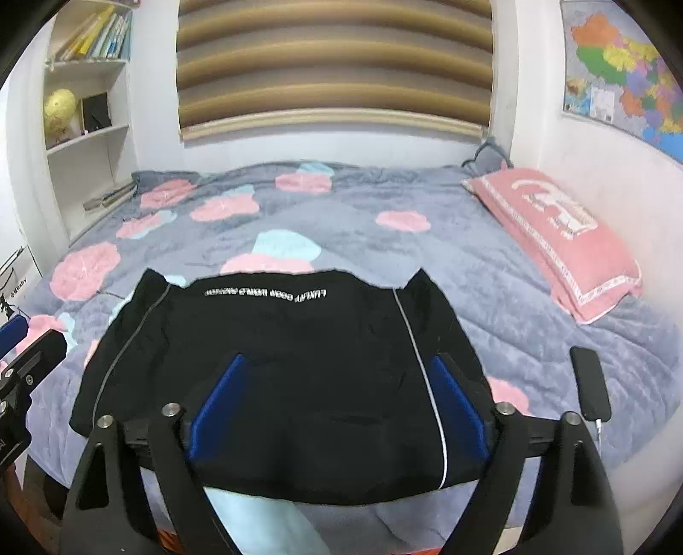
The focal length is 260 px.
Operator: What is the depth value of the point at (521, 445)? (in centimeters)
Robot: 5.1 cm.
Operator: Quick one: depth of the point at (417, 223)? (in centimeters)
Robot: 71.7 cm.
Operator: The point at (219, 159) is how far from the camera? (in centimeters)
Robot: 101.6 cm.
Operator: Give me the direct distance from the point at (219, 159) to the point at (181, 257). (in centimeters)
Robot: 69.6 cm.
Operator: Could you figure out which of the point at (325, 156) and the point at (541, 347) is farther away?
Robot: The point at (325, 156).
